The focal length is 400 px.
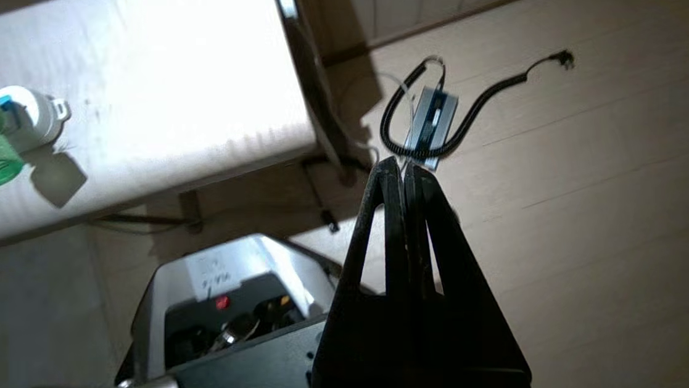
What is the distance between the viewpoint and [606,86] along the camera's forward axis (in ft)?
3.492

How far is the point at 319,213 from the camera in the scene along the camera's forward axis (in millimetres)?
1148

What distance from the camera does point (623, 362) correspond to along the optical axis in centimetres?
102.6

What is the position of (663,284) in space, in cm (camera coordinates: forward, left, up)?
(102.1, -86.4, -24.4)

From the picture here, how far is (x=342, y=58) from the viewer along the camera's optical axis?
114.1 cm

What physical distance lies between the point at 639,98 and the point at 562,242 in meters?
0.461

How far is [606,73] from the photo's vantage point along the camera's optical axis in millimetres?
1068

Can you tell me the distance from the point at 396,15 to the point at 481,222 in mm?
595

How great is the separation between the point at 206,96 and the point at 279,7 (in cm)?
12.5

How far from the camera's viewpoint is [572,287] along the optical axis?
1.044m

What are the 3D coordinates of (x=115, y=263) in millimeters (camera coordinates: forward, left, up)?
(1144, 644, -196)

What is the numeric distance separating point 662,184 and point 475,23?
68.4 centimetres

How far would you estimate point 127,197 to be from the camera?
15.98 inches

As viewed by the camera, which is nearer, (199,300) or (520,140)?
(199,300)

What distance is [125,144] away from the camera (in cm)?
40.0

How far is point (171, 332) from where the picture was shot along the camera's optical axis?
2.890ft

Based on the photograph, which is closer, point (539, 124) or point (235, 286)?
point (235, 286)

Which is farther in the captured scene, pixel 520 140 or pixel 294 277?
pixel 520 140

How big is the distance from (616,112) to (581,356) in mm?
679

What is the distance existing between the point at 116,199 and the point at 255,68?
0.190m

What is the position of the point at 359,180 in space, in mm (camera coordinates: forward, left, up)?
(1145, -45, 39)
